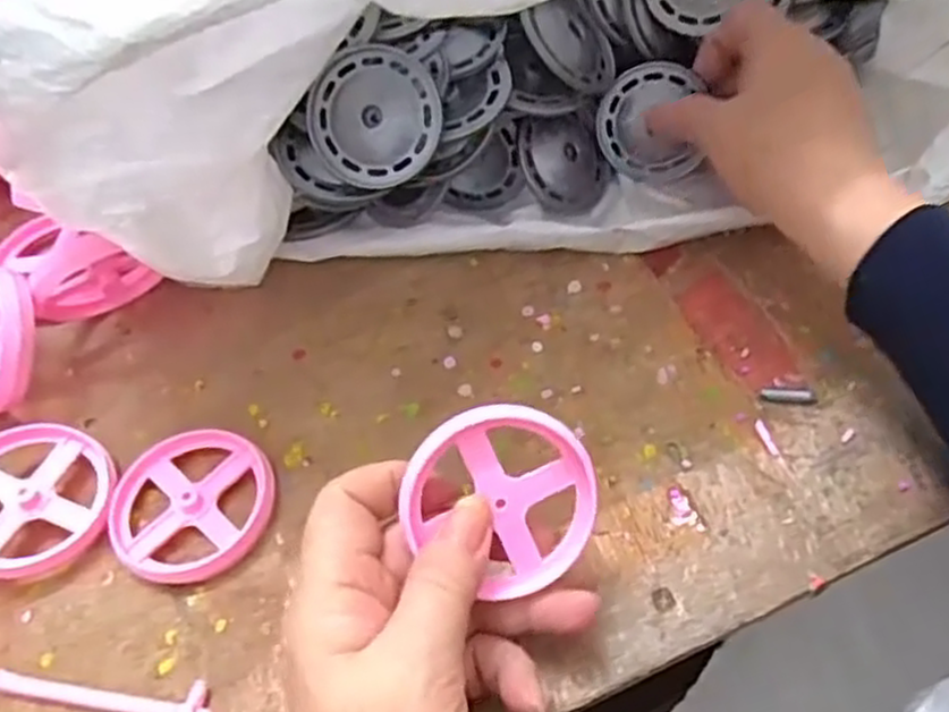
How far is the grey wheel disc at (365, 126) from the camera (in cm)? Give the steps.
Edges: (374, 43), (374, 190)
True size ≈ 6.2 cm
Size in pixels = 190 − 43 = 147 px
Focal length ≈ 840 px
Distance = focal length × true size / size in pixels = 840 × 6.2 / 147 = 35.4 cm
